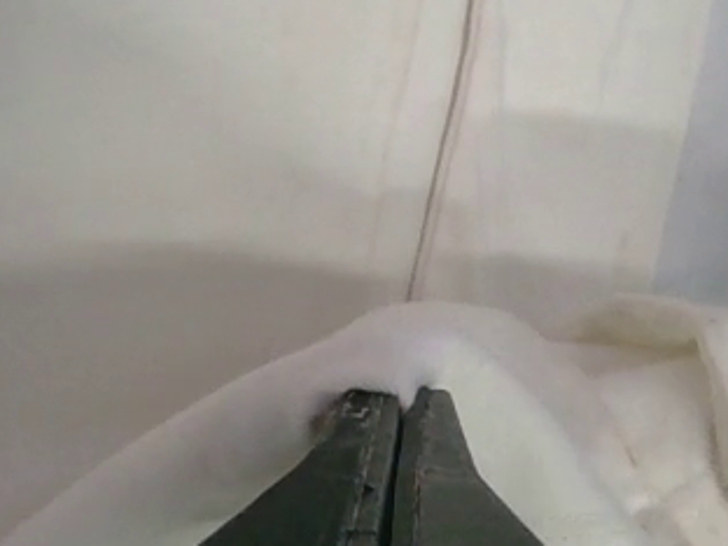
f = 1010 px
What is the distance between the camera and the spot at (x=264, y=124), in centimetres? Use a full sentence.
From where the picture was taken, the spot at (x=264, y=124) is about 24.7 cm away.
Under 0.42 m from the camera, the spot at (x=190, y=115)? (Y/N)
Y
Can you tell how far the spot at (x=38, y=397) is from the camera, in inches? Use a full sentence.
The estimated depth of the spot at (x=38, y=397) from the camera is 8.9 in.
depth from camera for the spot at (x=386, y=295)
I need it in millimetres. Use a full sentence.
In this image, the depth of the spot at (x=386, y=295) is roughly 287 mm.
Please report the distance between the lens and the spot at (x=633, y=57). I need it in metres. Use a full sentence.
From the lens, the spot at (x=633, y=57) is about 0.331 m away.
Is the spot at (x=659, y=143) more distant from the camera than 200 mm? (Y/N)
Y
